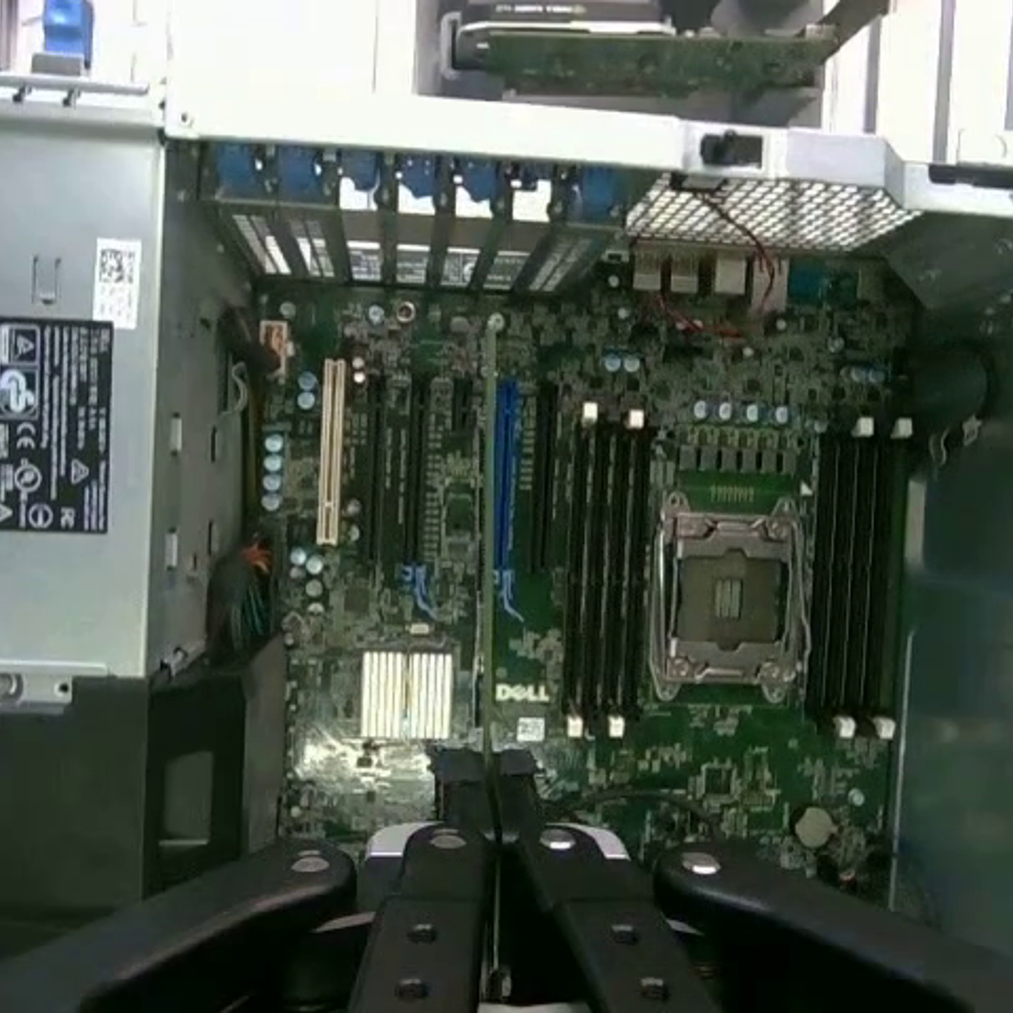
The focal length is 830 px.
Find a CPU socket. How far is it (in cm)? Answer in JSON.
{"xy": [727, 600], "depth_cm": 41.0}
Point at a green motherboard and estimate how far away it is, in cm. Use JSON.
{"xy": [515, 459], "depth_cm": 40.3}
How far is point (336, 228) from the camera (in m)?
0.316
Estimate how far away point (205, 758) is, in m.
0.271
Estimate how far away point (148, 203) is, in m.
0.249
